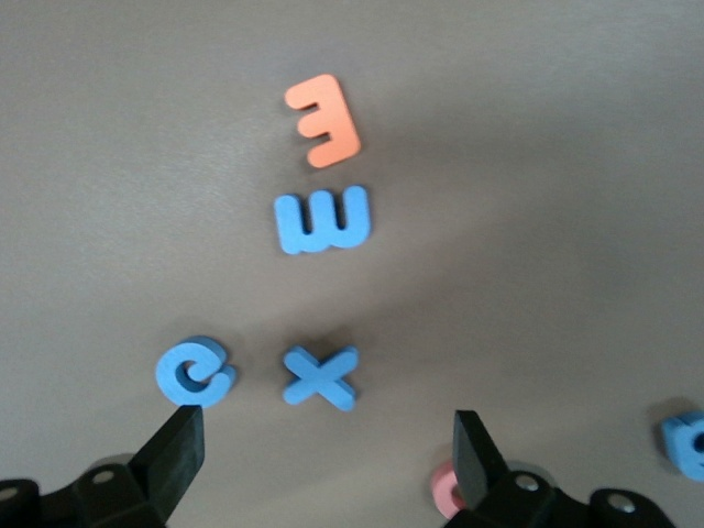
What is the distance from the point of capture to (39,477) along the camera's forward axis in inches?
8.14

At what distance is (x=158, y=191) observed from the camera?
175 mm

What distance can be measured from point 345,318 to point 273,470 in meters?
0.086

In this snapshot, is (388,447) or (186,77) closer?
(186,77)

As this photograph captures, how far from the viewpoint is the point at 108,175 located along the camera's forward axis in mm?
174

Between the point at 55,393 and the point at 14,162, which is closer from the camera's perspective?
the point at 14,162

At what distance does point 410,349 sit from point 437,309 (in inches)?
0.86

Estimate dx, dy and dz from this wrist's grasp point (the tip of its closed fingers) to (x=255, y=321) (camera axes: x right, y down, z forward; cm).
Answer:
(-3.4, -3.9, 2.5)

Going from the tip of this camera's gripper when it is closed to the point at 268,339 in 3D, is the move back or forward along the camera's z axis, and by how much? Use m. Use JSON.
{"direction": "forward", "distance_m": 0.027}

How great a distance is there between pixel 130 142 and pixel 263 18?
0.072 m

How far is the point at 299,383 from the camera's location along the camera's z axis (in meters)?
0.188

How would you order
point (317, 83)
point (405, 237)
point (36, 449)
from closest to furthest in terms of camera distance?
point (317, 83), point (405, 237), point (36, 449)

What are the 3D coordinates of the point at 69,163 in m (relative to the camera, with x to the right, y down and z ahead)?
(-0.117, -0.043, 0.172)

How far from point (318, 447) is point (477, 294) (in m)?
0.105

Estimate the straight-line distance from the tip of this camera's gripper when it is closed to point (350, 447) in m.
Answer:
0.047

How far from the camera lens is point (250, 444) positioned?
0.204 m

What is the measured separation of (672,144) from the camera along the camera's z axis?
0.172 m

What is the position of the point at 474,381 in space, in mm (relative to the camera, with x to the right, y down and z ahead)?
(55, 52, 196)

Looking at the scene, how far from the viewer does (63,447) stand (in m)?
0.203

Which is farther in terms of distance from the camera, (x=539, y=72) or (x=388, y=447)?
(x=388, y=447)

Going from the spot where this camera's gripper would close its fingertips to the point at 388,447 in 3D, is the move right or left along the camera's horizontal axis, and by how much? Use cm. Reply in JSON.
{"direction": "right", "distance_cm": 2.6}

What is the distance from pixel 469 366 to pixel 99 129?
18.6 centimetres

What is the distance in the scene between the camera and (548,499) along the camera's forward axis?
99 mm

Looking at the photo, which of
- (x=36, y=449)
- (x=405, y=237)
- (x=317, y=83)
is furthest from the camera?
(x=36, y=449)

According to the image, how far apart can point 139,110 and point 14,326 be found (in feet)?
0.369

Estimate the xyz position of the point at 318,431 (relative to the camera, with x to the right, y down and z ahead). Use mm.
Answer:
(-18, 77, 202)

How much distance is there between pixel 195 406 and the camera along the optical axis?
0.155 meters
